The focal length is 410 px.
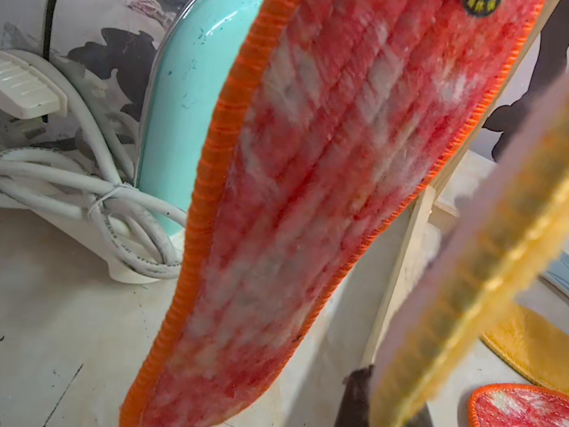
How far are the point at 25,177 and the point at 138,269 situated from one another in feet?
0.242

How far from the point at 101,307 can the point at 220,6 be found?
19.2 cm

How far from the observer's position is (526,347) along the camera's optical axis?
35.1 cm

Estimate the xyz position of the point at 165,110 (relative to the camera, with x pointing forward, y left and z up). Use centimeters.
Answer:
(24.1, 6.2, 5.5)

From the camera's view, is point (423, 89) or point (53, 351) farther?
point (53, 351)

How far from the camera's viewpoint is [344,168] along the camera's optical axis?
0.338 ft

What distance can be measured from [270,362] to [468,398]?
242mm

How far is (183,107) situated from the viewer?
0.243m

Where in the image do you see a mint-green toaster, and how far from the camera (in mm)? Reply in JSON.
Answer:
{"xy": [191, 85], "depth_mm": 237}

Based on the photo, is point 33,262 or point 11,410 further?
point 33,262

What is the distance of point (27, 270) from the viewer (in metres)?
0.308

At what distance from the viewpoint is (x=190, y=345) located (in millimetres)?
114

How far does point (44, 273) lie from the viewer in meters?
0.308

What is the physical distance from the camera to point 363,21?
0.079 meters

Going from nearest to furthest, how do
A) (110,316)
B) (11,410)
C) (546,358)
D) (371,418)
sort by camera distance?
(371,418) < (11,410) < (110,316) < (546,358)

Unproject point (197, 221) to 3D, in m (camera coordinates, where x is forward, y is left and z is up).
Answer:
(0.094, 0.017, -0.001)

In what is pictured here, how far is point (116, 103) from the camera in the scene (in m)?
0.252

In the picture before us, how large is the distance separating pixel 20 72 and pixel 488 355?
1.252ft
